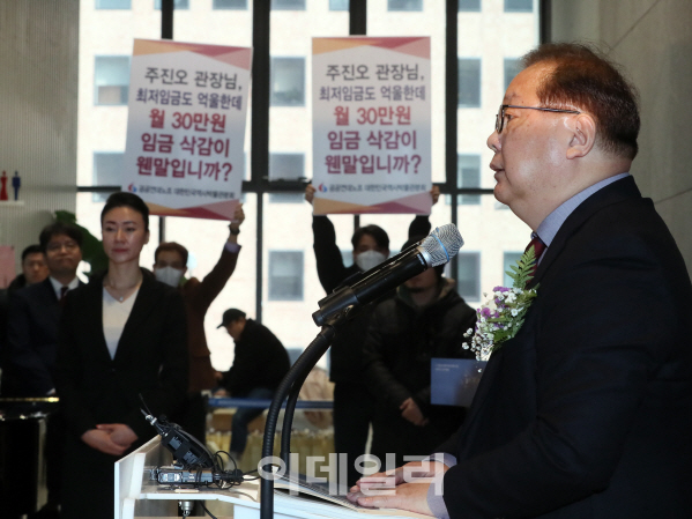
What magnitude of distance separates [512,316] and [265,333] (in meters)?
4.67

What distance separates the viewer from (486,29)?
7.39 meters

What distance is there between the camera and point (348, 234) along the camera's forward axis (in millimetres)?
7262

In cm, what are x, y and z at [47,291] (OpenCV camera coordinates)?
(-171, 19, 455)

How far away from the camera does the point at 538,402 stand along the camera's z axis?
1.23 meters

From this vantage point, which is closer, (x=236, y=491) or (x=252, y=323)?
(x=236, y=491)

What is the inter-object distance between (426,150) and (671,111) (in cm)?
186

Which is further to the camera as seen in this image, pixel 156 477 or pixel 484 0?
pixel 484 0

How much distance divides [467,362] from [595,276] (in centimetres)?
228

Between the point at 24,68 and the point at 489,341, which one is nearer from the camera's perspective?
the point at 489,341

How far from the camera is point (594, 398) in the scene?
1104mm

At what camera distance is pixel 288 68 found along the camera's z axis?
7.45m

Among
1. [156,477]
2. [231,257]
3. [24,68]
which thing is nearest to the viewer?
[156,477]

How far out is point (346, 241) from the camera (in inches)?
285

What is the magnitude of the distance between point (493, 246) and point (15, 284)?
402cm

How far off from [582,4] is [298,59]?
273cm

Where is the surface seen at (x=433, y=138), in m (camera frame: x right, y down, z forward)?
(0.81, -1.12, 7.29)

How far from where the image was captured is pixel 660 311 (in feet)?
3.79

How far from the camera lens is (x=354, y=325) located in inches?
172

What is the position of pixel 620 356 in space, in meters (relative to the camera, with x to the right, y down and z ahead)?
(0.39, 0.14, 1.12)

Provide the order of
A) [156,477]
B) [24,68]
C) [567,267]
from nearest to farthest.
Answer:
1. [567,267]
2. [156,477]
3. [24,68]

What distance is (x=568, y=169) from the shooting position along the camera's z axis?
1361 millimetres

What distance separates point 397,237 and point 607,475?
6.03 meters
